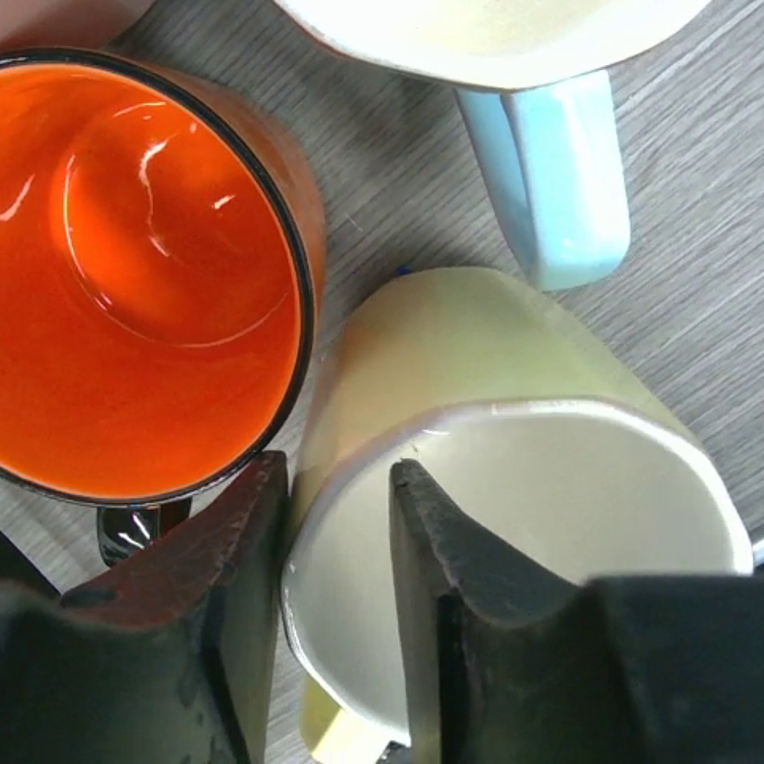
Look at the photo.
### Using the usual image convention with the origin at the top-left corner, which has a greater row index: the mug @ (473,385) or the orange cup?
The mug.

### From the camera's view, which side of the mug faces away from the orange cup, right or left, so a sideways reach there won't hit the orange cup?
Right.

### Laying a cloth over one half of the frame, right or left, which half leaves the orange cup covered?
Left.

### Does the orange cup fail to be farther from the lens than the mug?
No.

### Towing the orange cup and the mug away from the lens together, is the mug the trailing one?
Yes.

